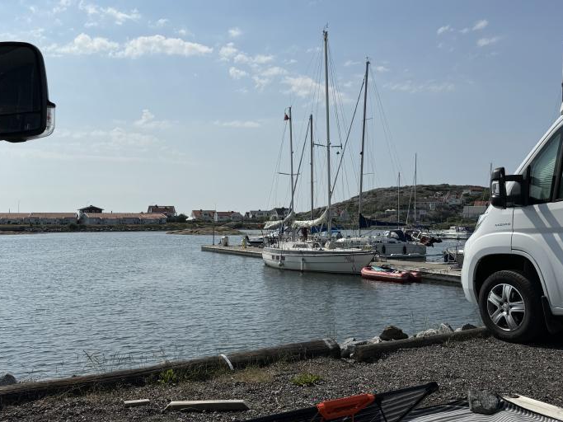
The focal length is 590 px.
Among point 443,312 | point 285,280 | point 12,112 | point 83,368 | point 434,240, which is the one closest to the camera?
point 12,112

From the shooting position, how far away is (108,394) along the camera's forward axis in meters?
5.90

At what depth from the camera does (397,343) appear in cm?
773

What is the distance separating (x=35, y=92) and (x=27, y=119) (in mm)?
113

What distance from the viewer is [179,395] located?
19.2ft

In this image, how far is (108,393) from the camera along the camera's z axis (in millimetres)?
5944

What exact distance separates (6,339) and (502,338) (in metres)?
15.9

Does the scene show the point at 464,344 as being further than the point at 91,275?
No

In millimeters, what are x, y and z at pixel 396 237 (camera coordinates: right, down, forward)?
(9813, 2279, 49904)

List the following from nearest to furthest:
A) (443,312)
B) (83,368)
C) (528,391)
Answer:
(528,391) < (83,368) < (443,312)

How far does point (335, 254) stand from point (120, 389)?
97.7ft

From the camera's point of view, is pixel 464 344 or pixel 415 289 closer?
pixel 464 344

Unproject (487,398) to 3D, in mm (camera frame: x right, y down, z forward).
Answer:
(1792, 1630, 5085)

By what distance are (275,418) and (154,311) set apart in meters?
20.1

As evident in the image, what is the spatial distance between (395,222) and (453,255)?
22.3m

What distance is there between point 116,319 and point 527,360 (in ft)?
57.4

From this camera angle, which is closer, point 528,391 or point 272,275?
point 528,391

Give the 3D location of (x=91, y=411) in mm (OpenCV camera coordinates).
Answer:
(-1698, 1801, 5349)

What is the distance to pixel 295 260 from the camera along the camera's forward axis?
3861 cm

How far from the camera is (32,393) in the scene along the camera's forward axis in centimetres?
572

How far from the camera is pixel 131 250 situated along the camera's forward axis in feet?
233

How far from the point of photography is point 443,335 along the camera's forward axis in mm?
8028

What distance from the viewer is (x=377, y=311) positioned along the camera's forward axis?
22019 mm
